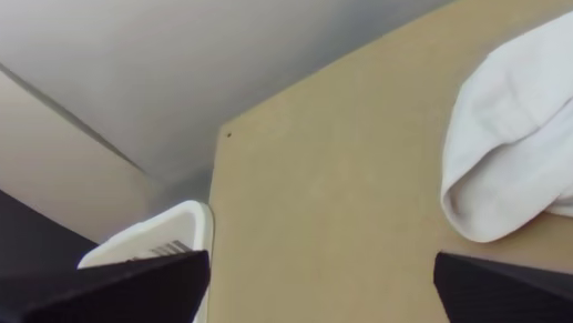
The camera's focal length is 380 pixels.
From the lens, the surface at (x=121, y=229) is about 1.131 metres away.
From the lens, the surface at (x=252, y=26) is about 0.563 metres away.
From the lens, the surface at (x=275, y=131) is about 0.460 metres away.
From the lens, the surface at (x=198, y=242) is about 0.423 metres away.
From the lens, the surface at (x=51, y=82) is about 0.661 metres away.
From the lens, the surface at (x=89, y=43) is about 0.590 metres away.
